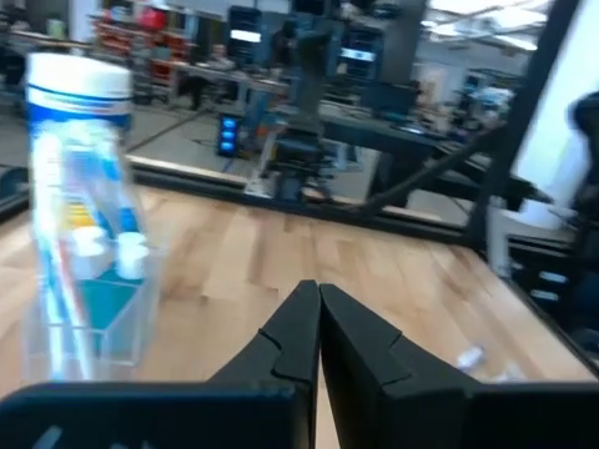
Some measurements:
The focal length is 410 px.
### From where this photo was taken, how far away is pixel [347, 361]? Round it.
3 inches

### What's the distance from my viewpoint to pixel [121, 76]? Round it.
12 inches

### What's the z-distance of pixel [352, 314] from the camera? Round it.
3 inches

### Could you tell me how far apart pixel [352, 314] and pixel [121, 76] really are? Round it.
11 inches

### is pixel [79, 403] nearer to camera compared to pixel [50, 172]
Yep

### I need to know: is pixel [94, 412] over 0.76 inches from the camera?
Yep

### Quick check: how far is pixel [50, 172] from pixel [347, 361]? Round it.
7 inches

